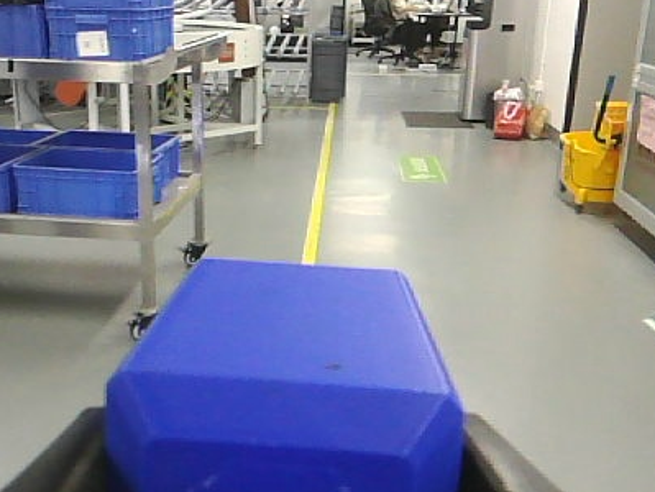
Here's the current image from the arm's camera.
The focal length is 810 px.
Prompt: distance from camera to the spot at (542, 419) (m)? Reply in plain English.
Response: It's roughly 2.23 meters from the lens.

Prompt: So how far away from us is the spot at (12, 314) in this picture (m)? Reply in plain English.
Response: It's about 2.74 meters away.

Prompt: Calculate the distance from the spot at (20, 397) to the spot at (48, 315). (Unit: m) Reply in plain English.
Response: Straight line: 0.57 meters.

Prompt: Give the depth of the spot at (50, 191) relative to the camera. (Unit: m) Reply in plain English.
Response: 2.54 meters, roughly.

